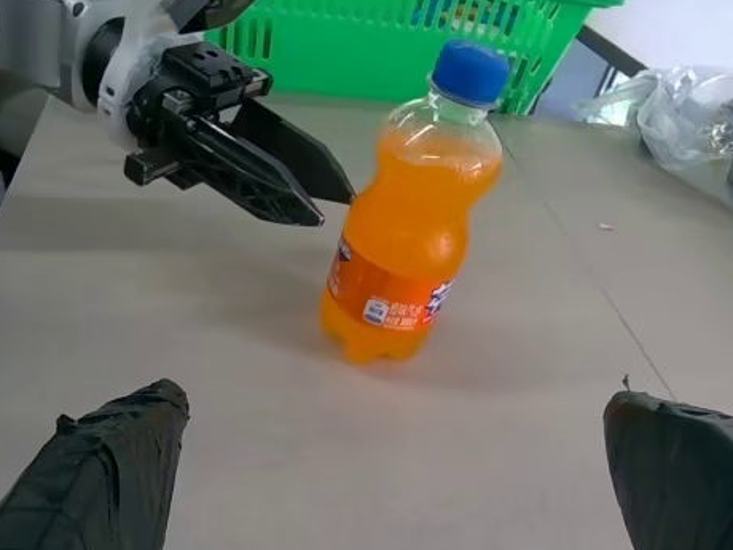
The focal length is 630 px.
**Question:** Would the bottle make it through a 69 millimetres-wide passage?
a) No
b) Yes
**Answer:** b

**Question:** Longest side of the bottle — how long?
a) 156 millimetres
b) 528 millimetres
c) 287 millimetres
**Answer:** a

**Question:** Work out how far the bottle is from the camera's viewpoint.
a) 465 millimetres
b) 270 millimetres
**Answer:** b

